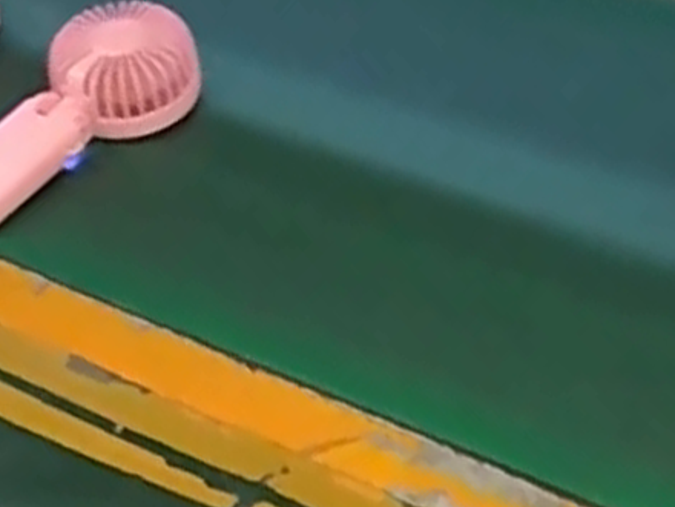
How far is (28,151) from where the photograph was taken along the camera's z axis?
658mm

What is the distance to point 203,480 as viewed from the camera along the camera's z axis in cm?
52.2

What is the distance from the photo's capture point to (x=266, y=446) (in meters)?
0.534

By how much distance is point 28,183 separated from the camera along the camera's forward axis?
0.654m

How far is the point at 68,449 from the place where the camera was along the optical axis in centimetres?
53.1

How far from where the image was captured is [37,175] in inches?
25.90

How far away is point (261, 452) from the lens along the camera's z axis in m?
0.532

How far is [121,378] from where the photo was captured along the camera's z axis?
0.557 metres
